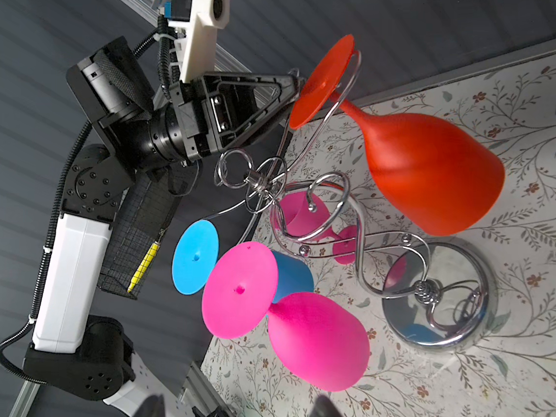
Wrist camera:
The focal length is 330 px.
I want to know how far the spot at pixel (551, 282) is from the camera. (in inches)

15.7in

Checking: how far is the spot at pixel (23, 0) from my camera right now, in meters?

0.654m

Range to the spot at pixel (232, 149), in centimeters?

29.7cm

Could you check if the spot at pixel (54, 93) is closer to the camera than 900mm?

Yes

